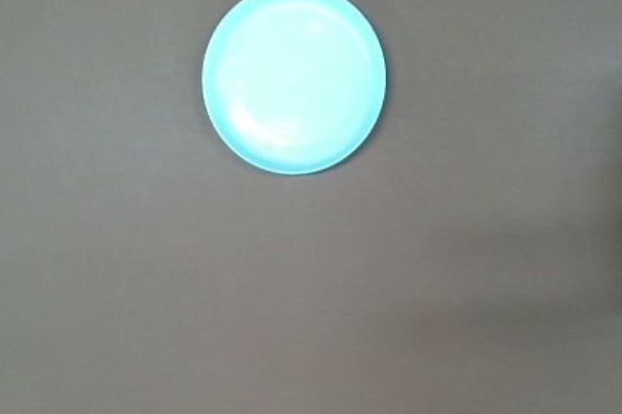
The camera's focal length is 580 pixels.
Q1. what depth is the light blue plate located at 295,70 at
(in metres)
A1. Around 0.589 metres

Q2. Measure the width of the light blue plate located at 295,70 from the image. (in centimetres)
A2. Around 18.4 centimetres

